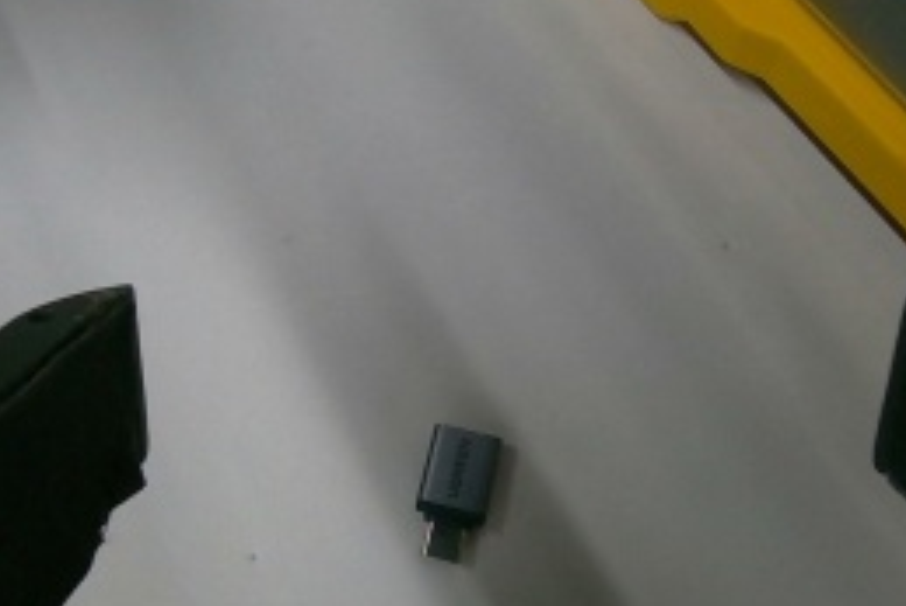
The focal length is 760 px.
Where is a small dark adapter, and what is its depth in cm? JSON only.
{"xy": [456, 481], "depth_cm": 15.6}
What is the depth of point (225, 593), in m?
0.160
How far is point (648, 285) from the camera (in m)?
0.178
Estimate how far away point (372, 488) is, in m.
0.165
